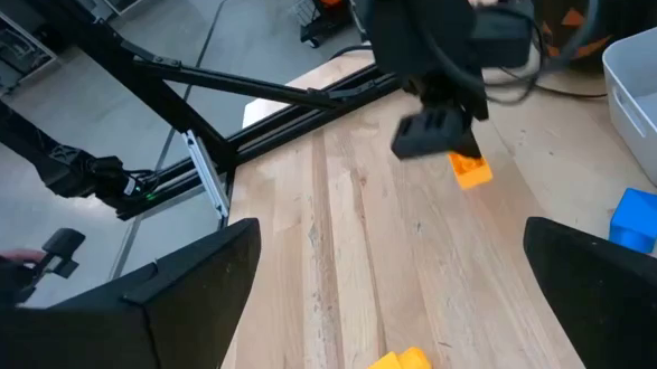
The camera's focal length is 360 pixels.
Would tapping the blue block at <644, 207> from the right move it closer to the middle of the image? yes
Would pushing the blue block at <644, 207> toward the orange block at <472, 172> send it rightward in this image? no
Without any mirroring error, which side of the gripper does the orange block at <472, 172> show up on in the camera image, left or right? right
